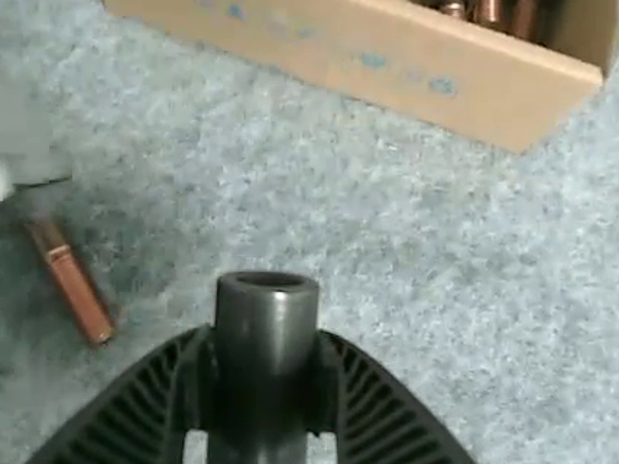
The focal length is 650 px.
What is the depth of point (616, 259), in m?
0.219
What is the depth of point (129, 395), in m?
0.099
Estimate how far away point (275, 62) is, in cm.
21.7
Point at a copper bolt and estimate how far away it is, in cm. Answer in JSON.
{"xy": [70, 275], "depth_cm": 18.6}
